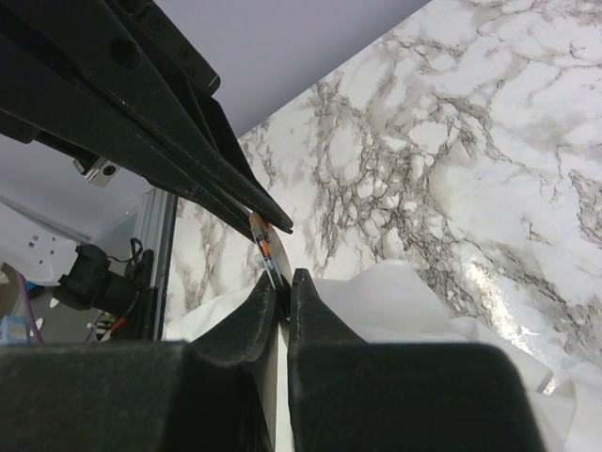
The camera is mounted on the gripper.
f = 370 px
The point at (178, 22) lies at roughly 57.4 centimeters from the camera.
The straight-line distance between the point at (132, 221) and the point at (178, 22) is 42.6 centimeters.
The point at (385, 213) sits 41.8 centimeters from the camera.
